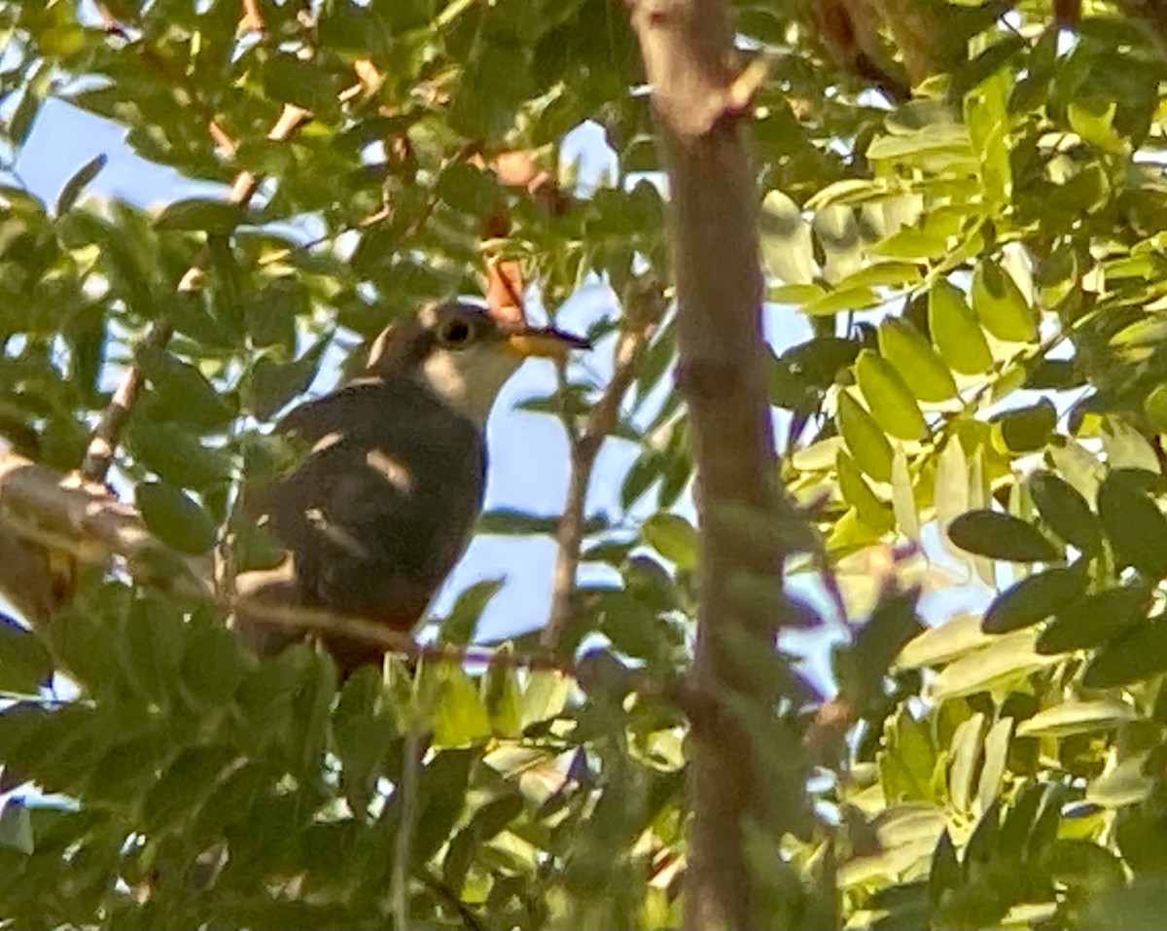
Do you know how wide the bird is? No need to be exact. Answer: 6 cm.
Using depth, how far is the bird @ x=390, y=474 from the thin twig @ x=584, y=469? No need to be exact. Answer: 22 cm.
